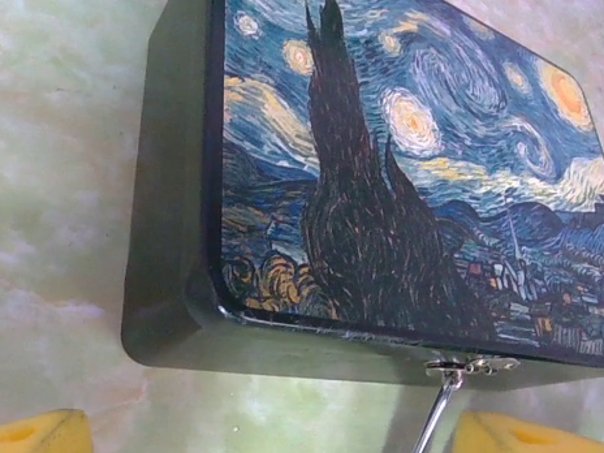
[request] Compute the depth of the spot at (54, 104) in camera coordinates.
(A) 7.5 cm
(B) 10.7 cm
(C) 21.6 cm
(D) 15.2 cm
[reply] C
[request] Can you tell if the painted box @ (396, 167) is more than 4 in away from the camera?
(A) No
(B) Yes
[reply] B
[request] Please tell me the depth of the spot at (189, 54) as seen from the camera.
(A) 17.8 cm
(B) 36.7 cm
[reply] A
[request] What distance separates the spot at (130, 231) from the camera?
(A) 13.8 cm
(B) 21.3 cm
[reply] B
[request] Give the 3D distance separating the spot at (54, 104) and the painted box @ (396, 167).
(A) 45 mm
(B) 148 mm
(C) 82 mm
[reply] B
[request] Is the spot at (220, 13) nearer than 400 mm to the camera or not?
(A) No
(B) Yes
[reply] B
